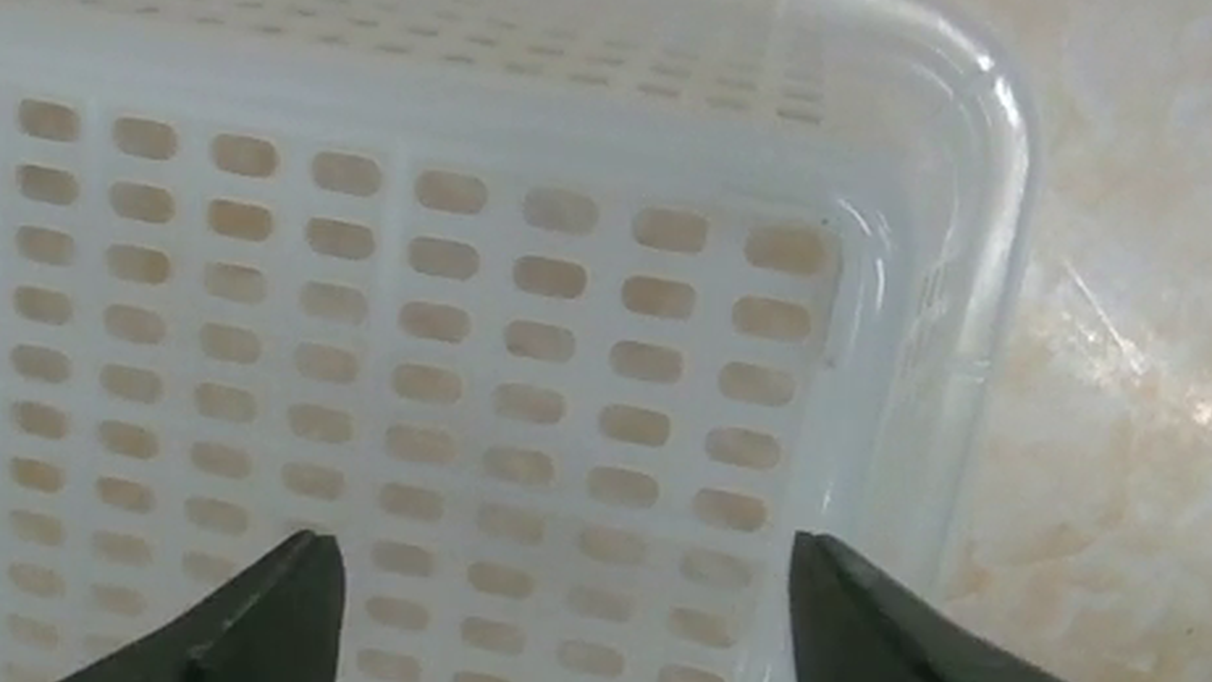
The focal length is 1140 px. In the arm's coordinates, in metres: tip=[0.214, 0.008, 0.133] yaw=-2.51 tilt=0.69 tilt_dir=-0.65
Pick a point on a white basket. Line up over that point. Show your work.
White basket: at (297, 394)
Spot straight below the gripper: (593, 520)
Gap right in the image ≈ -0.046 m
Gap up in the image ≈ 0.017 m
Image right, in the arm's axes = (cos(yaw), sin(yaw)) = (cos(-2.51), sin(-2.51)) = (-0.807, -0.590)
Image up, in the arm's axes = (-sin(yaw), cos(yaw)) = (0.590, -0.807)
Move = gap right * image right + gap up * image up = -0.046 * (-0.807, -0.590) + 0.017 * (0.590, -0.807) = (0.047, 0.013) m
New position = tip + move = (0.214, 0.008) + (0.047, 0.013) = (0.261, 0.021) m
Distance to move = sqrt(0.047^2 + 0.013^2) = 0.049 m
Lined up before the move (within 0.02 m)? 0.049 >= 0.02, so no
